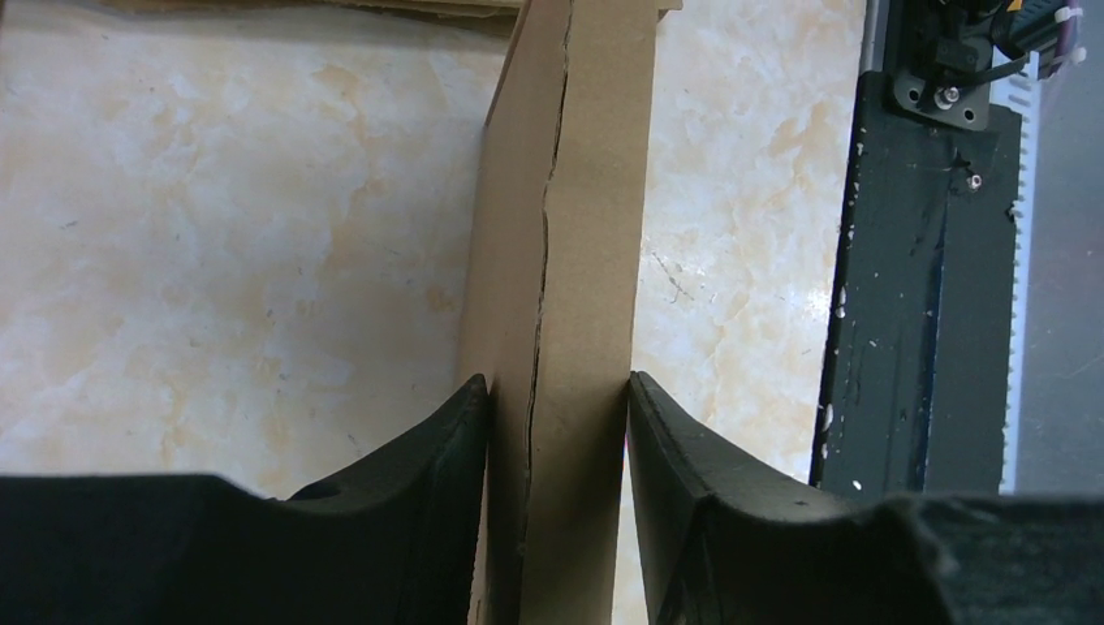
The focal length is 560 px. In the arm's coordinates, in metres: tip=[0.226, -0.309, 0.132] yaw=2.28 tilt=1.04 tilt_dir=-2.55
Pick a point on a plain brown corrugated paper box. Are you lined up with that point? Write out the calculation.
Plain brown corrugated paper box: pixel (546, 331)
Spot straight below the gripper: (561, 385)
Gap right in the picture ≈ -0.009 m
Gap up in the picture ≈ 0.011 m
Picture right, in the arm's axes = (cos(yaw), sin(yaw)) = (cos(2.28), sin(2.28)) = (-0.651, 0.759)
Picture up, in the arm's axes = (-sin(yaw), cos(yaw)) = (-0.759, -0.651)
Move = gap right × picture right + gap up × picture up = -0.009 × (-0.651, 0.759) + 0.011 × (-0.759, -0.651) = (-0.002, -0.014) m
New position = tip + move = (0.226, -0.309) + (-0.002, -0.014) = (0.224, -0.323) m
Distance to move = √((-0.002)² + (-0.014)²) = 0.014 m
Lined up (within 0.02 m)? 0.014 < 0.02, so yes
